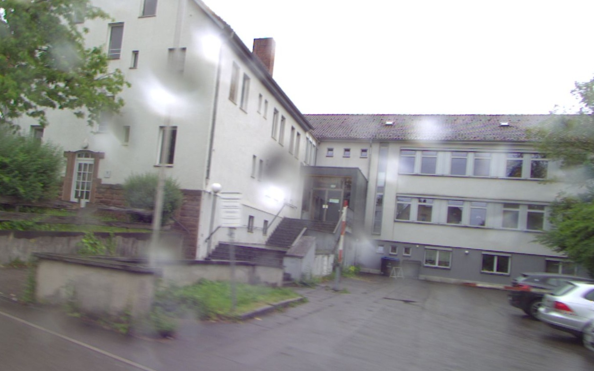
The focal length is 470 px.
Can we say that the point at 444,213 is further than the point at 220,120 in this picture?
Yes

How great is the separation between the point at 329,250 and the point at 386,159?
1408 centimetres

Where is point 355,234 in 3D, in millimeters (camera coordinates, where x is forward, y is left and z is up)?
(31510, -3817, -3204)

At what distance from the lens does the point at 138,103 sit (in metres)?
19.7

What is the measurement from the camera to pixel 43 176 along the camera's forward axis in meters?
10.6

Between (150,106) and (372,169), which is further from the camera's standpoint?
(372,169)

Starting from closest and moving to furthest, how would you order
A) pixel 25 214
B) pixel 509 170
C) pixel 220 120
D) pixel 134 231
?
pixel 25 214 → pixel 134 231 → pixel 220 120 → pixel 509 170

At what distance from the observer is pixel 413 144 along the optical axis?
1389 inches

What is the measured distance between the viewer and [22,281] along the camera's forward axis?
25.5ft

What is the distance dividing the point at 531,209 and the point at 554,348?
28440 mm

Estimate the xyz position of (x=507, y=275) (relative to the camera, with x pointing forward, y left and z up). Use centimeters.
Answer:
(3242, -1399, -583)

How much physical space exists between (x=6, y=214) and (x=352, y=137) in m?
29.0

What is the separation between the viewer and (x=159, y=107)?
19.4 metres

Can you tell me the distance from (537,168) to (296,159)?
1952cm

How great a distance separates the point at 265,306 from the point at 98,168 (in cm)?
1336

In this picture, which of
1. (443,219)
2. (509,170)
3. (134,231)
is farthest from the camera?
(509,170)

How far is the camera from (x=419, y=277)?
33552mm

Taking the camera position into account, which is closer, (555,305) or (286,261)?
(555,305)

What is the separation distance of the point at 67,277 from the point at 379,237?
30014 millimetres

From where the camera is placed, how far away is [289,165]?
29.6 m

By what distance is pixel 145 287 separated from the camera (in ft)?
19.8

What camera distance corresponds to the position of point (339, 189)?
3637cm

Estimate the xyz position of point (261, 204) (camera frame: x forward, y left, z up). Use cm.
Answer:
(2491, 191, -99)
